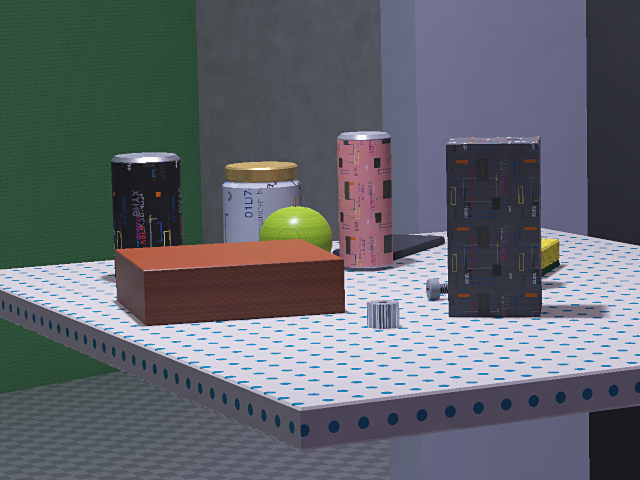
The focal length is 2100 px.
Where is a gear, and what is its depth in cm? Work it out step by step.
Pixel: (383, 314)
Edges: (367, 314), (398, 314)
Apparent size = 398 - 367 = 31 px
Real size: about 2.6 cm
Depth = focal length * real size / apparent size = 2100 * 2.6 / 31 = 176.1 cm
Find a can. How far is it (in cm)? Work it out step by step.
Pixel: (365, 201)
Edges: (363, 132), (366, 271)
Apparent size = sqrt((366 - 363)^2 + (271 - 132)^2) = 139 px
Real size: about 13.6 cm
Depth = focal length * real size / apparent size = 2100 * 13.6 / 139 = 205.5 cm
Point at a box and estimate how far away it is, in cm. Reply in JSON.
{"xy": [229, 281], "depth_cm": 177.7}
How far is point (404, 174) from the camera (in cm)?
339.5
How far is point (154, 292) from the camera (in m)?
1.762
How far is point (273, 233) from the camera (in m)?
2.017
